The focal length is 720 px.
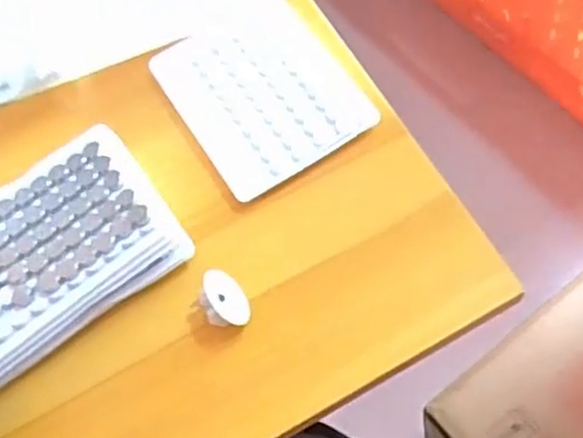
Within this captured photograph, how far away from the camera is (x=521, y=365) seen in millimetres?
535

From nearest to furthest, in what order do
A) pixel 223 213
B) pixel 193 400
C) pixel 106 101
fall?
pixel 193 400, pixel 223 213, pixel 106 101

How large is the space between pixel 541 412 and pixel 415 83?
68.3 centimetres

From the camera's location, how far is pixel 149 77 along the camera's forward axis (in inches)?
18.85

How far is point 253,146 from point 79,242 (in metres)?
0.113

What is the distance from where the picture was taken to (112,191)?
0.409 m

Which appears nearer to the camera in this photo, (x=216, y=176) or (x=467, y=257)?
(x=467, y=257)

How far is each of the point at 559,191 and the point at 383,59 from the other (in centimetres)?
36.2

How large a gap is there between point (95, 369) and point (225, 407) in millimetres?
76

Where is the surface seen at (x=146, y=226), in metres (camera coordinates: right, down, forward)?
(-0.076, 0.005, 0.394)

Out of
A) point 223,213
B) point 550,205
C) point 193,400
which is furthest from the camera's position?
point 550,205

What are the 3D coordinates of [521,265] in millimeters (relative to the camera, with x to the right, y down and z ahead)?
(294, 60, 898)

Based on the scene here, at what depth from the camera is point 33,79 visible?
48.9 cm

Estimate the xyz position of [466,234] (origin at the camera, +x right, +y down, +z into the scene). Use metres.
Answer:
(0.097, 0.009, 0.391)

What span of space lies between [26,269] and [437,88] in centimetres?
81.6

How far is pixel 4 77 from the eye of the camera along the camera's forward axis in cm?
48.8

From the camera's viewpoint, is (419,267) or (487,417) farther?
(487,417)

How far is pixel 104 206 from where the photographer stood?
0.406m

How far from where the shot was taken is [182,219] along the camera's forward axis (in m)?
0.428

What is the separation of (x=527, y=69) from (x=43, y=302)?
0.772 meters

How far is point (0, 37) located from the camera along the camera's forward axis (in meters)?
0.495

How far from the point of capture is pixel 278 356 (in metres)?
0.388

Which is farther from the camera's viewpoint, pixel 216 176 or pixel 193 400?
pixel 216 176
